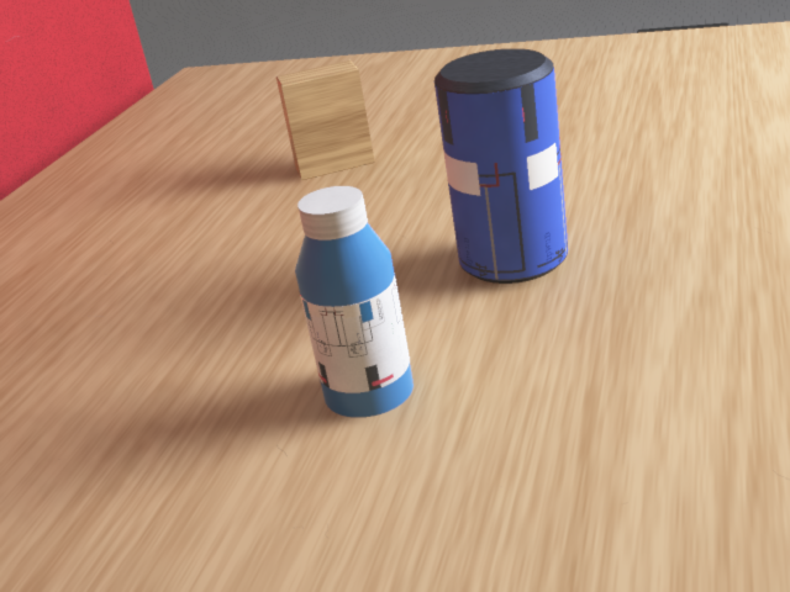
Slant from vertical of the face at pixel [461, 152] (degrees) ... 0°
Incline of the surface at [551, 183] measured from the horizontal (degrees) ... 90°
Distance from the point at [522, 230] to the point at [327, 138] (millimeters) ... 251 millimeters
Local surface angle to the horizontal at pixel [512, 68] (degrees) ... 0°
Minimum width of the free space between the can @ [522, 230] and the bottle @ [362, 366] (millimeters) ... 92 millimeters
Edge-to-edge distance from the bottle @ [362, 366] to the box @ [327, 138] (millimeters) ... 280 millimeters
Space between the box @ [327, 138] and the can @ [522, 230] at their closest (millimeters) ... 179 millimeters
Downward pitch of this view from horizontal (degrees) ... 29°
